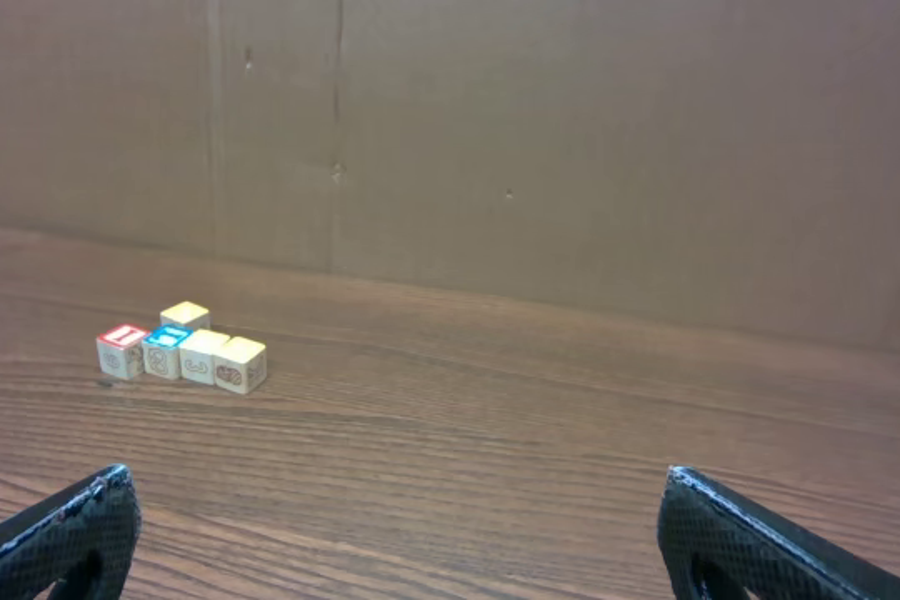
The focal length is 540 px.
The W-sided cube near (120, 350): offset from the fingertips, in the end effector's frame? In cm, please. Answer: Move 21.4 centimetres to the left, 13.9 centimetres down and 28.7 centimetres forward.
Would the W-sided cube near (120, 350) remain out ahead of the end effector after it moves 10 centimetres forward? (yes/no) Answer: Yes.
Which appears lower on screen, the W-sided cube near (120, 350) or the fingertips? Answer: In the image, the fingertips appear lower than the W-sided cube near (120, 350).
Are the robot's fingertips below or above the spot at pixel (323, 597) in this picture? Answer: The robot's fingertips appear above the spot at pixel (323, 597) in the picture.
